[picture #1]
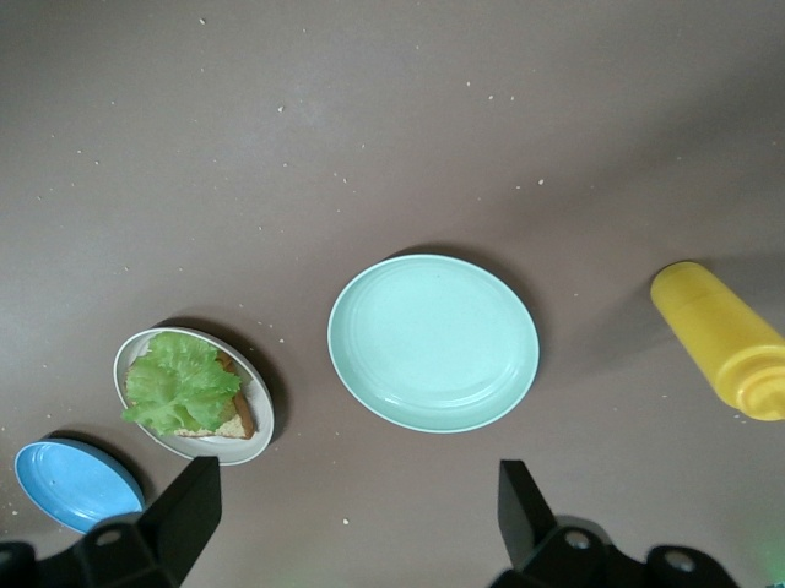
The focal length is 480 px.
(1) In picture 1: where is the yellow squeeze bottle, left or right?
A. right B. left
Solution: A. right
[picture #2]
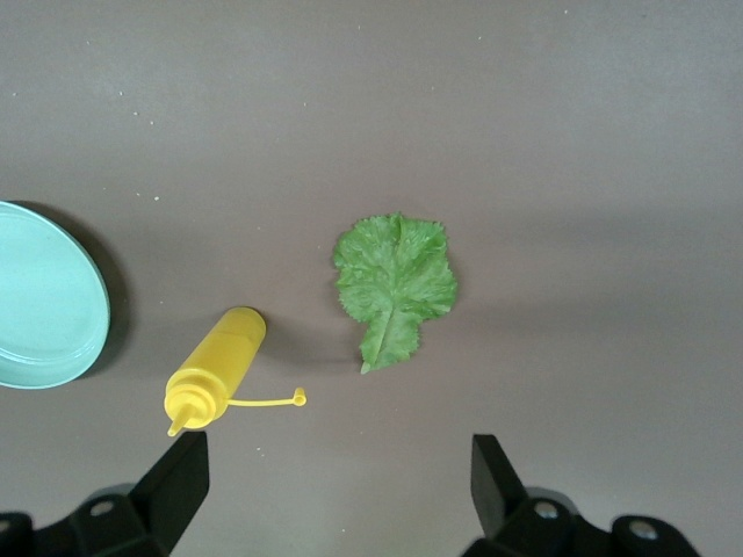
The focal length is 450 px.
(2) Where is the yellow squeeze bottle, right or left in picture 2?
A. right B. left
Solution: B. left
